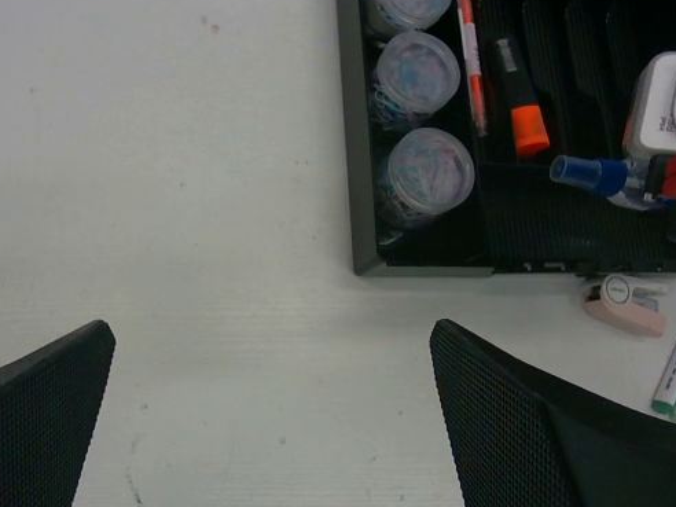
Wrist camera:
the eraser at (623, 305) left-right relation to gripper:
right
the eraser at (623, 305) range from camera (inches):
15.9
